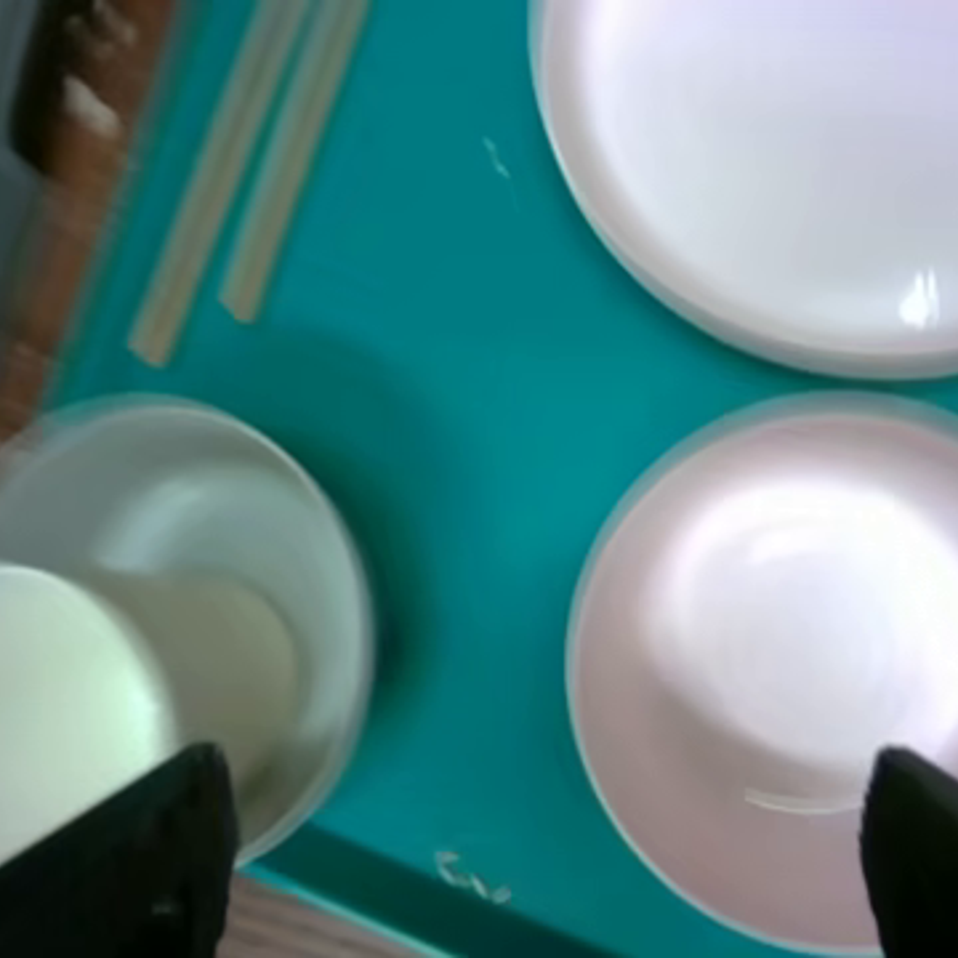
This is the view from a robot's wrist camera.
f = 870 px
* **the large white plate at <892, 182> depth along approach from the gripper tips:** 18.0 cm
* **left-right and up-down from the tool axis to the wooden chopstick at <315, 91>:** 7.4 cm to the left and 6.9 cm up
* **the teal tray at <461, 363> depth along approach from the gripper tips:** 17.7 cm
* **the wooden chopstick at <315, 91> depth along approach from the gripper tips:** 22.4 cm
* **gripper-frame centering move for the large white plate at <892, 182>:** 9.5 cm to the right and 4.6 cm up
